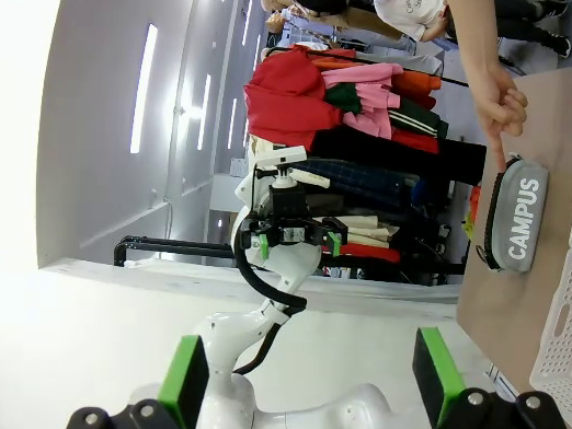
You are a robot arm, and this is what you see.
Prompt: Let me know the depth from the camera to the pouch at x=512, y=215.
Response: Approximately 63.5 centimetres.

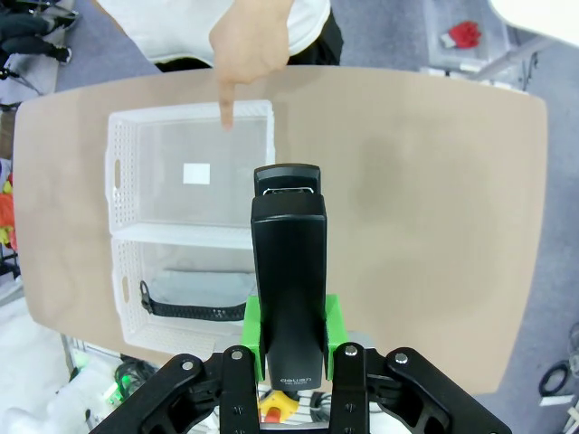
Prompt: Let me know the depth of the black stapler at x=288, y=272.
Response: Approximately 11.4 centimetres.

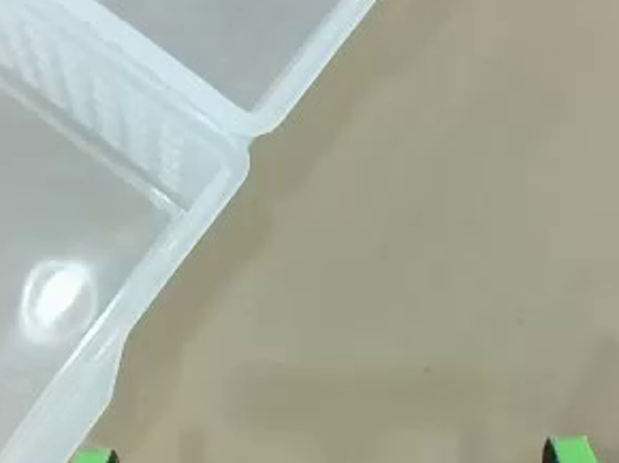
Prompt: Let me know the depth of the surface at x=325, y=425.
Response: Approximately 25.6 centimetres.

